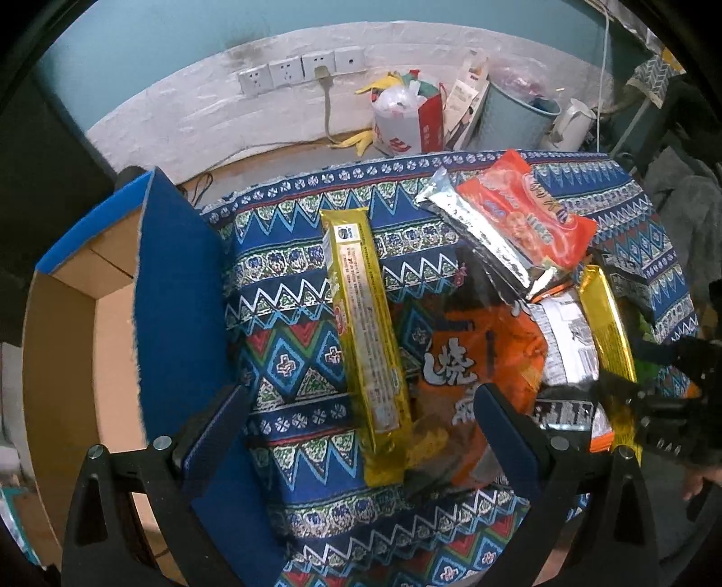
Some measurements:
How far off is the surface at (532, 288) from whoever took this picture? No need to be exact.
0.22 metres or so.
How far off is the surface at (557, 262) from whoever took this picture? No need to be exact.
0.22 metres or so.
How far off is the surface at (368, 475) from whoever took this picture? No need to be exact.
0.16 metres or so.
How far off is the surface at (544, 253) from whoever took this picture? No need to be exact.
0.22 metres or so.
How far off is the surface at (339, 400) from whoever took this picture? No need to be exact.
0.19 metres or so.
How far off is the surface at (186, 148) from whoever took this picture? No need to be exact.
0.63 metres or so.
